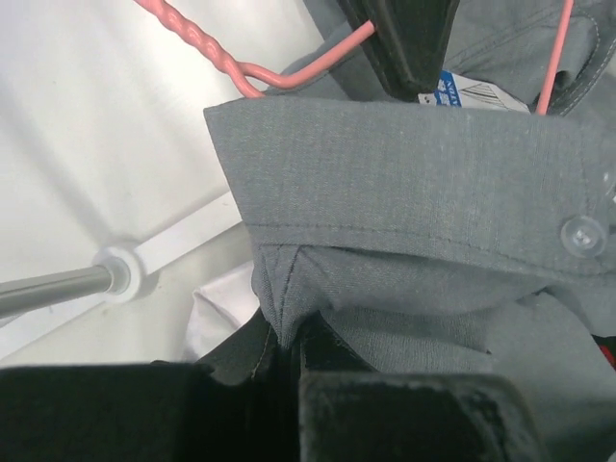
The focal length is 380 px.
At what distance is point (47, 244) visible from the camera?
1.299 feet

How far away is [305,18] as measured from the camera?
0.331 metres

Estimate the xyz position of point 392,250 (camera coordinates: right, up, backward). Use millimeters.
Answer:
(20, -4, -97)

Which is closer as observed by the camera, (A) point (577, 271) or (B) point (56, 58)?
(A) point (577, 271)

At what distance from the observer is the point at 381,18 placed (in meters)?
0.126

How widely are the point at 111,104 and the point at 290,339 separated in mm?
371

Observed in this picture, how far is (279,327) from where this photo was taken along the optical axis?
98 mm

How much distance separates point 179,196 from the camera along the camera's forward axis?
367mm

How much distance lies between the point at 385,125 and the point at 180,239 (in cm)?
29.2

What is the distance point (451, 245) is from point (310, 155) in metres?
0.044

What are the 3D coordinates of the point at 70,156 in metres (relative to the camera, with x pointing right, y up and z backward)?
(-0.249, 0.080, -0.381)

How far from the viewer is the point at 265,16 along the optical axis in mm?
337

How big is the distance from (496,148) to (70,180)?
0.414 metres

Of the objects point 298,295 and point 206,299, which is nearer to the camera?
point 298,295

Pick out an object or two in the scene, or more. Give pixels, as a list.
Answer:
- clear button [583, 234]

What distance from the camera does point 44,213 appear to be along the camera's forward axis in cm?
39.3

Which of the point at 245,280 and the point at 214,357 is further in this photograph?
the point at 245,280

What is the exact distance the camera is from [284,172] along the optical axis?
0.324 ft
